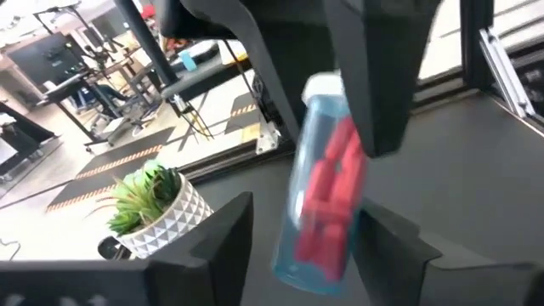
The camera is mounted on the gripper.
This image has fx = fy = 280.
With a barrier placed midway between the potted plant and the white cap at <324, 84>, which side of it in the image, left or right, would the arm reach to grab the potted plant?

Left.

A hand sweeping in sideways from the left side of the frame would come level with which one first, the white cap at <324, 84> or the potted plant?

The potted plant.

Viewed upside down, would the white cap at <324, 84> look lower in the photo than the potted plant?

Yes.

Using the usual image convention with the origin at the top-left corner, which has a smaller row index: the white cap at <324, 84> or the potted plant?

The white cap.

